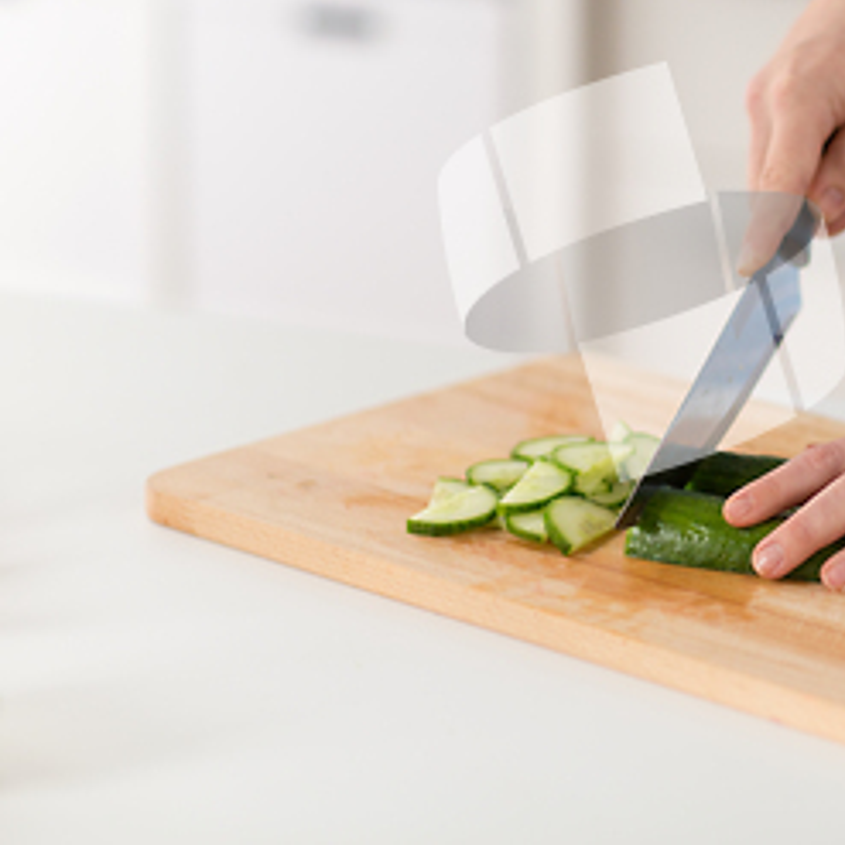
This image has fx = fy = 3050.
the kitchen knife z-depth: 1.3 m
